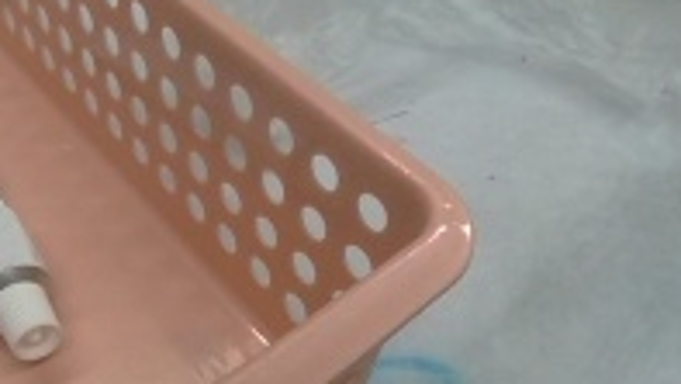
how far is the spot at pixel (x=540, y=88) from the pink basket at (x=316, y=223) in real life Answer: Approx. 17.8 centimetres.
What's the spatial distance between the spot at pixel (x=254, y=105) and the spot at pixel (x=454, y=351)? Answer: Approx. 9.8 centimetres.
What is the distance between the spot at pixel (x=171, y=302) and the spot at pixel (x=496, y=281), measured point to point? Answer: Approx. 10.3 centimetres.
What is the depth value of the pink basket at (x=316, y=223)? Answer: Approx. 17.5 centimetres.
